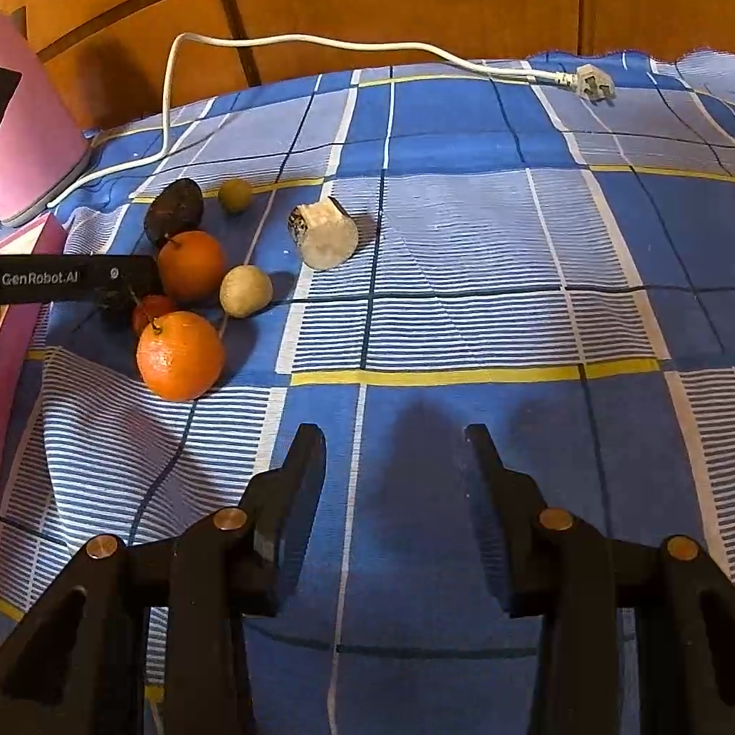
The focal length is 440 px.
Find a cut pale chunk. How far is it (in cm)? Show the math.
Position in the image: (323, 235)
Opposite edges: (312, 203), (338, 266)
Apparent span = sqrt((338 - 312)^2 + (266 - 203)^2) = 68 px
True span ≈ 3.6 cm
Depth = focal length * true span / apparent span = 440 * 3.6 / 68 = 23.3 cm
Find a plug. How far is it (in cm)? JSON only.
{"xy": [597, 90], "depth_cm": 31.6}
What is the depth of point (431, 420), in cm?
16.5
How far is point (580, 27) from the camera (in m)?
0.366
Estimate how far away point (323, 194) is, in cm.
27.2
